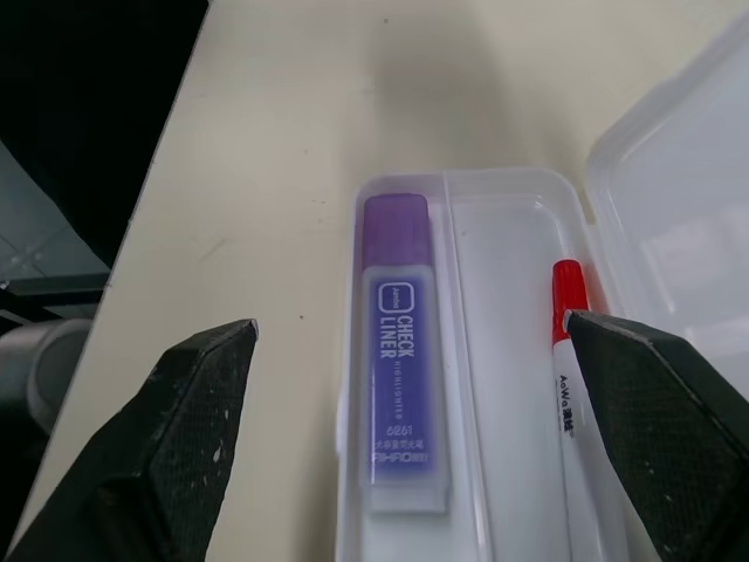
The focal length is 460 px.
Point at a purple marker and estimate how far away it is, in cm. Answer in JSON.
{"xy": [404, 439], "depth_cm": 12.6}
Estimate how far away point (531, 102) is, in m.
0.222
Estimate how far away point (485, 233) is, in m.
0.178
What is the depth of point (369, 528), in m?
0.127
